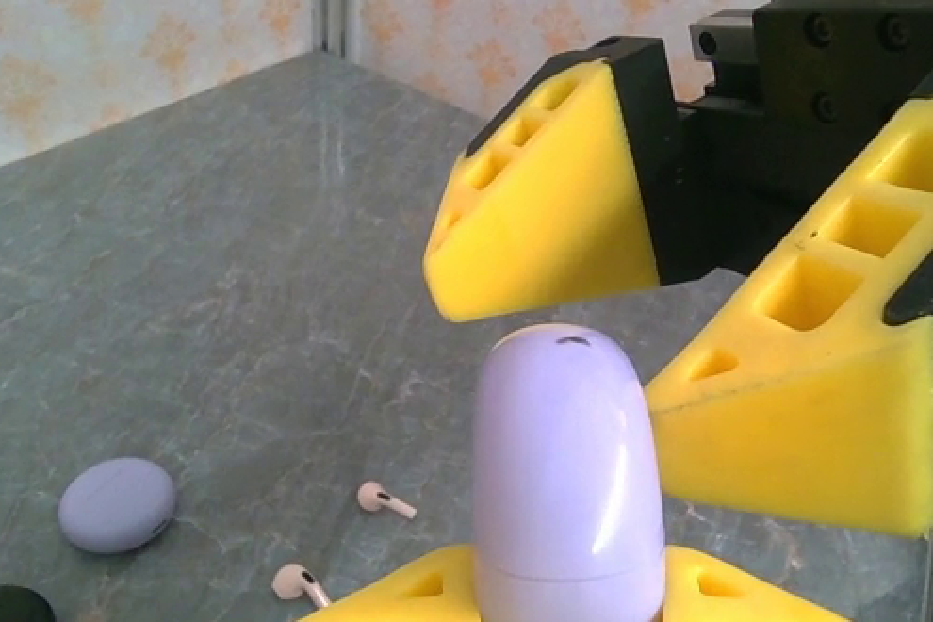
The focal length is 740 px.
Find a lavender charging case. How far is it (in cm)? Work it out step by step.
Pixel: (562, 507)
Endpoints: (474, 532), (664, 532)
Size in pixels = 664 − 474 = 190 px
Physical size ≈ 1.9 cm
Distance = focal length × physical size / size in pixels = 740 × 1.9 / 190 = 7.4 cm
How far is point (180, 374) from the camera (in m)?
0.44
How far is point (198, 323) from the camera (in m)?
0.47
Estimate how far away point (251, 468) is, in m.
0.40
